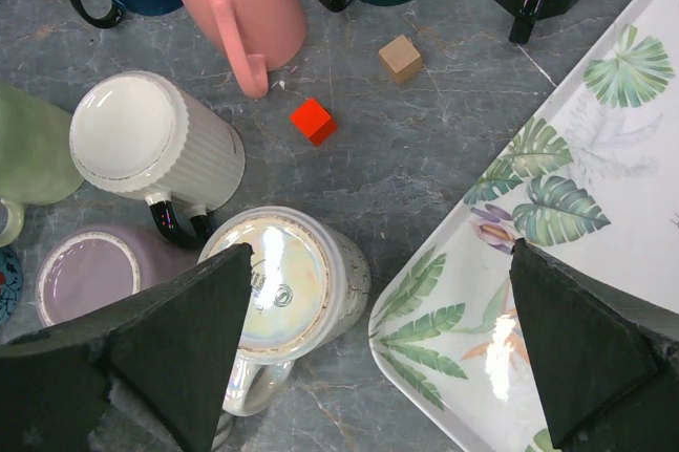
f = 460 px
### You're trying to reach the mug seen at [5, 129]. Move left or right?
Left.

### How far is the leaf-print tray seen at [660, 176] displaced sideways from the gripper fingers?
Right 211 millimetres.

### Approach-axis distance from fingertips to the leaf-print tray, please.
About 150 millimetres.

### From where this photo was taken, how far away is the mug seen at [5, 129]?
About 321 millimetres.

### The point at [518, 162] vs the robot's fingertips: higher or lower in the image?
Higher.

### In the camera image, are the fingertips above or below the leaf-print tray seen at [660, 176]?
Below.

